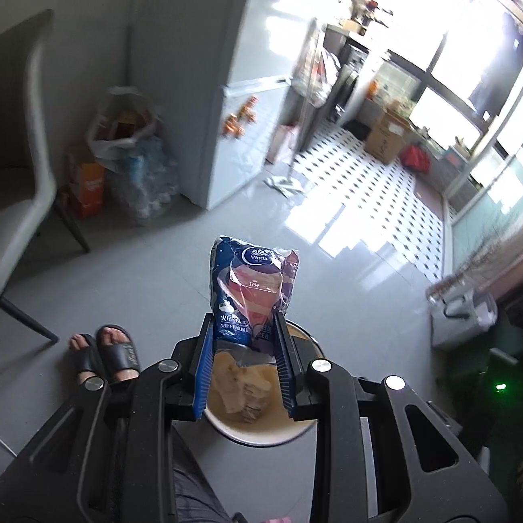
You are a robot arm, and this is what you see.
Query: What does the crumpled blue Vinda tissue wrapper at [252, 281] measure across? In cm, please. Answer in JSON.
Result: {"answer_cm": 4.1}
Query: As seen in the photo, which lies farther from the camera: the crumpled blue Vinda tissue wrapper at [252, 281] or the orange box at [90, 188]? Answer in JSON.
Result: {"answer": "orange box"}
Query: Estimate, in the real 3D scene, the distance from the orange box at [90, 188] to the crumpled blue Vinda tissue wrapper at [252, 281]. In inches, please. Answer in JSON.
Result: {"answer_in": 39.2}
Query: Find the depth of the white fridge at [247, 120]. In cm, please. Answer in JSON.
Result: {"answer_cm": 83.4}
